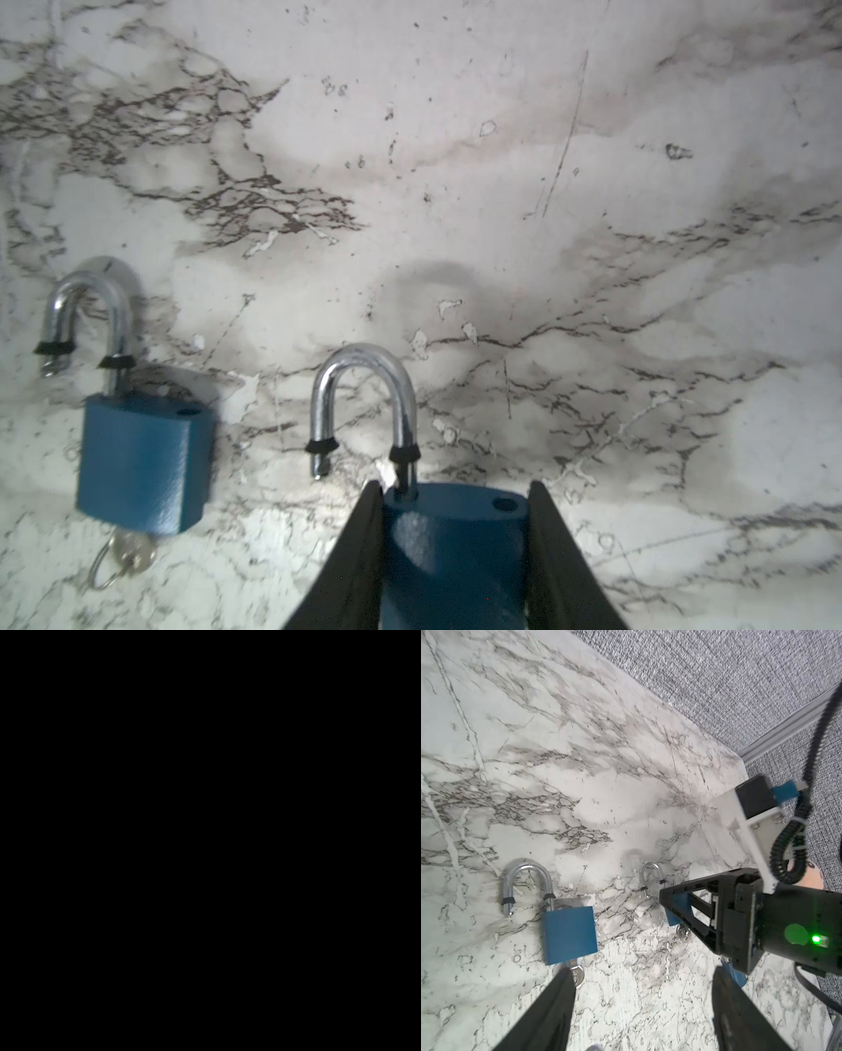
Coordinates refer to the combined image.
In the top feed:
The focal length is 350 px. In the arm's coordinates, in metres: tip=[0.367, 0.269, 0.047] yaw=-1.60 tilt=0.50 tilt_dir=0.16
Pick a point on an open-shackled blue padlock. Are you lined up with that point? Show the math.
Open-shackled blue padlock: at (454, 551)
Spot straight below the gripper: (458, 502)
Error right in the picture ≈ 0.000 m
Error up in the picture ≈ -0.002 m
Picture right, in the arm's axes = (cos(yaw), sin(yaw)) = (cos(-1.60), sin(-1.60)) = (-0.029, -1.000)
Picture up, in the arm's axes = (-sin(yaw), cos(yaw)) = (1.000, -0.029)
Move = error right · picture right + error up · picture up = 0.000 · (-0.029, -1.000) + (-0.002) · (1.000, -0.029) = (-0.002, 0.000) m
New position = tip + move = (0.367, 0.269) + (-0.002, 0.000) = (0.365, 0.269) m
Distance to move = √((-0.002)² + 0.000²) = 0.002 m
Lined up (within 0.02 m)? 0.002 < 0.02, so yes
